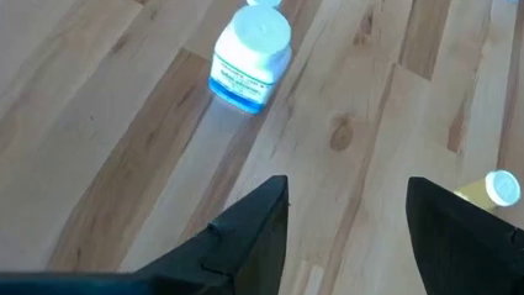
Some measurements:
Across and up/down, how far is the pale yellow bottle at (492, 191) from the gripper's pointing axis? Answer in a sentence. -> The sideways and vertical offset from the gripper's axis to the pale yellow bottle at (492, 191) is 12.2 cm right and 9.5 cm down.
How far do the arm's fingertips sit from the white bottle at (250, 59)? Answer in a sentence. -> Right now, the white bottle at (250, 59) is 17.4 cm from the gripper tips.
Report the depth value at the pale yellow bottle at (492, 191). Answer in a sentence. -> The depth of the pale yellow bottle at (492, 191) is 30.5 cm.
